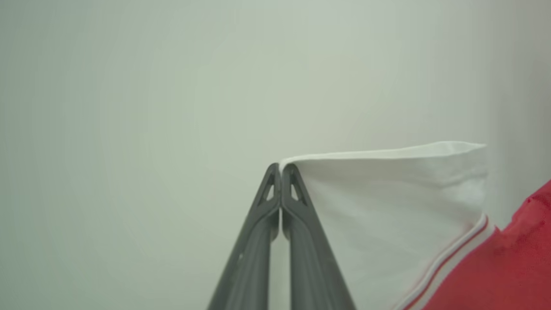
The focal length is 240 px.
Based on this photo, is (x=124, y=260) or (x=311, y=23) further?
(x=311, y=23)

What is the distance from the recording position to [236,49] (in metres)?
0.433

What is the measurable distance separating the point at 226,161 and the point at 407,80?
1.452ft

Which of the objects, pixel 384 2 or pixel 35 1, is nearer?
pixel 35 1

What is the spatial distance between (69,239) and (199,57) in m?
0.357

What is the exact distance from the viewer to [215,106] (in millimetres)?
423

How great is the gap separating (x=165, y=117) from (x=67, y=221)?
21.8 centimetres

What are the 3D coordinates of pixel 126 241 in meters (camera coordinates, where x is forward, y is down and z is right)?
(0.376, 0.137, -0.235)

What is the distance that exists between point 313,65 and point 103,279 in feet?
1.696

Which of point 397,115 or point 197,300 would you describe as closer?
point 197,300

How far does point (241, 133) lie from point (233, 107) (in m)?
0.050

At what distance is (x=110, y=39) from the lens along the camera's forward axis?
0.361 meters

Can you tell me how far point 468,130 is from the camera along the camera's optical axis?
55.5cm

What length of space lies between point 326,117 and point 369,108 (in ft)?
0.341

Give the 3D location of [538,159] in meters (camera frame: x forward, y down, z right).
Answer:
(0.613, 0.013, 0.726)

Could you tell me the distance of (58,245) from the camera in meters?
0.354

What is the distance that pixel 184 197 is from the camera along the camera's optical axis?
40.0cm

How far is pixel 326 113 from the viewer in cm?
47.3

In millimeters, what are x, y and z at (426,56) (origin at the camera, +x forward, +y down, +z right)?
(553, -240, 366)

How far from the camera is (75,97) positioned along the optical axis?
0.356 m

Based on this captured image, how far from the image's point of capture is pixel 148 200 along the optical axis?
1.273 feet
